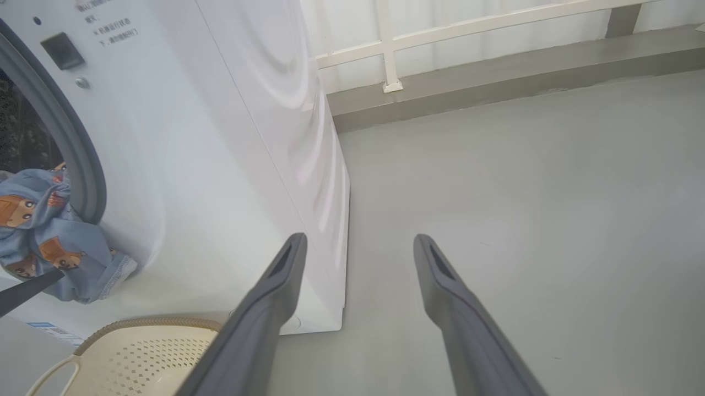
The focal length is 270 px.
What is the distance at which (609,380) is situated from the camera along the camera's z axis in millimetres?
346

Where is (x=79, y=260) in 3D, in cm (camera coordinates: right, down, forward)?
(-31.6, 4.8, 30.5)

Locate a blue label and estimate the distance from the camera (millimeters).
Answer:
(50,329), 496 millimeters

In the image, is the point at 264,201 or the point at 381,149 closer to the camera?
the point at 264,201

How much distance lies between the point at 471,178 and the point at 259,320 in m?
0.735

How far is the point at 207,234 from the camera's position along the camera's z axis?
0.966 ft

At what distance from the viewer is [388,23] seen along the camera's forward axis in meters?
0.933

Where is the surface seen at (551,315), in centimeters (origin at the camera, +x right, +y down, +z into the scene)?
(32.6, 15.5, 42.5)

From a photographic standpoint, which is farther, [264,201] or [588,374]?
[588,374]

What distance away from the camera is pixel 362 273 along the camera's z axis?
1.861ft

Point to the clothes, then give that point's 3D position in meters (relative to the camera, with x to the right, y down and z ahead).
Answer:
(50,236), at (-0.333, 0.018, 0.287)

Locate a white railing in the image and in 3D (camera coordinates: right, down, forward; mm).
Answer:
[385,44], at (133, -643, 974)

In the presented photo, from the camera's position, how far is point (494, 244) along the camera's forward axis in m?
0.545

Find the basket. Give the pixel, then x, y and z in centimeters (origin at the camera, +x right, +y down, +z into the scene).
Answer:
[149,351], at (-35.3, 23.3, 46.6)

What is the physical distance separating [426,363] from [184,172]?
41.7cm

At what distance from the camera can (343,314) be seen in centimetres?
50.8

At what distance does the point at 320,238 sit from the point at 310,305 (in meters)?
0.100

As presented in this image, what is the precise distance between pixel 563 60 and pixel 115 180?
52.56 inches

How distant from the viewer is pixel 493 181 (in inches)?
26.80

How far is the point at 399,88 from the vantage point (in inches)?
41.20

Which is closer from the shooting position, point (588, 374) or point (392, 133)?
point (588, 374)

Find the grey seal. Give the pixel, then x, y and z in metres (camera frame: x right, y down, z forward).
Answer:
[83, 165], at (-0.261, -0.053, 0.257)
